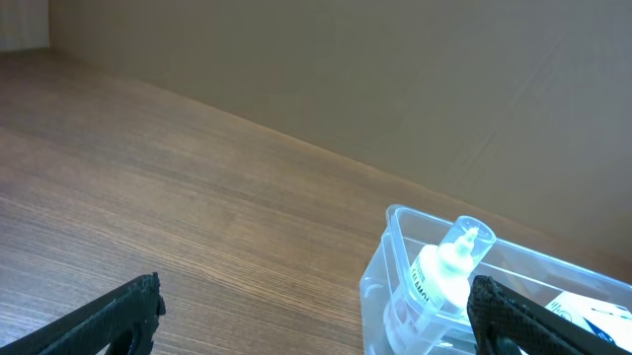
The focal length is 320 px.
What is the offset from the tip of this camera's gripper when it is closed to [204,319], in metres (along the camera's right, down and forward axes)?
(-0.089, 0.079, 0.160)

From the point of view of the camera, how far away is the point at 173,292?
265 mm

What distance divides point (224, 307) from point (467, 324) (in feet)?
0.616

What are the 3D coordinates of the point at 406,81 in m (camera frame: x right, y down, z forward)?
(0.153, -0.167, 0.547)

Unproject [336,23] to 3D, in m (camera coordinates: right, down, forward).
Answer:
(0.031, -0.251, 0.515)

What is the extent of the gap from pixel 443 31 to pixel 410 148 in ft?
0.675

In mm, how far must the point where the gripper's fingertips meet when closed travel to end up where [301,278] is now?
243

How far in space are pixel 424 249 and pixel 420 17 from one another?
392 millimetres

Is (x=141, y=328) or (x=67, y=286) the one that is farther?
(x=67, y=286)

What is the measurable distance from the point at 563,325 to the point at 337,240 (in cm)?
34.2

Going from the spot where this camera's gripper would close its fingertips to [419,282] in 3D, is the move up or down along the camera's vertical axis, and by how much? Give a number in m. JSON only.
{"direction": "down", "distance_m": 0.047}

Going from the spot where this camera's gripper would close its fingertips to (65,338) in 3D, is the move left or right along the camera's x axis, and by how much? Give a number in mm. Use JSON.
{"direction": "left", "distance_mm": 47}

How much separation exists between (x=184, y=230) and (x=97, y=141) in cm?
18.8

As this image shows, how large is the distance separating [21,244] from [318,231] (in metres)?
0.283

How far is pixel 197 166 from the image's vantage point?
43.0 centimetres

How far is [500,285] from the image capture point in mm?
83

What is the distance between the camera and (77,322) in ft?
0.213

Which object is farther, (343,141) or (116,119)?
(343,141)

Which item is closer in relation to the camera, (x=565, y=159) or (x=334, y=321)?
(x=334, y=321)

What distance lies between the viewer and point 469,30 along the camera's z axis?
1.634 feet

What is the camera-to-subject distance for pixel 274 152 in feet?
1.771

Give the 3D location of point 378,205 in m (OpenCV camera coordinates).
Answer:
(0.098, 0.043, 0.512)

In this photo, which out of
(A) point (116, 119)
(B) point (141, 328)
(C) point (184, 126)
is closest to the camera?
(B) point (141, 328)

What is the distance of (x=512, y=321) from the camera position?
0.074 m

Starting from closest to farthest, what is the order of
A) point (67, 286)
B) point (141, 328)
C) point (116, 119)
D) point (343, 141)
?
point (141, 328), point (67, 286), point (116, 119), point (343, 141)

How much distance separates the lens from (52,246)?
263mm

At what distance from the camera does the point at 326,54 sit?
1.774 ft
